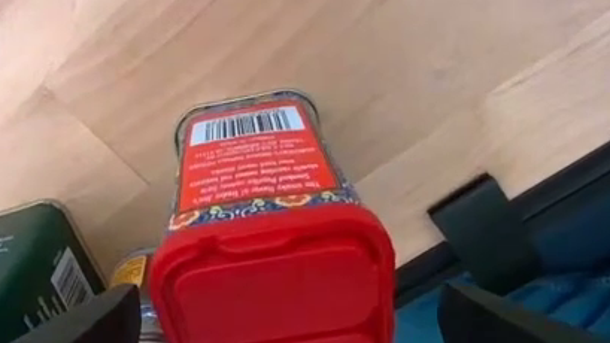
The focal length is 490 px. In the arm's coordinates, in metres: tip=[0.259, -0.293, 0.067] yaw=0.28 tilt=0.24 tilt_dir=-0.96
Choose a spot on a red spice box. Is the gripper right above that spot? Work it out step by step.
Red spice box: at (272, 264)
Going straight down, the gripper lands at: (282, 307)
Offset right in the image ≈ -0.005 m
Offset up in the image ≈ 0.020 m
Image right, in the arm's axes = (cos(yaw), sin(yaw)) = (cos(0.28), sin(0.28)) = (0.961, 0.276)
Image up, in the arm's axes = (-sin(yaw), cos(yaw)) = (-0.276, 0.961)
Move = offset right × image right + offset up × image up = -0.005 × (0.961, 0.276) + 0.020 × (-0.276, 0.961) = (-0.010, 0.018) m
Target = tip + move = (0.259, -0.293) + (-0.010, 0.018) = (0.249, -0.275) m
Length of the move = √((-0.010)² + 0.018²) = 0.021 m
Lined up (within 0.02 m)? 0.021 ≥ 0.02, so no
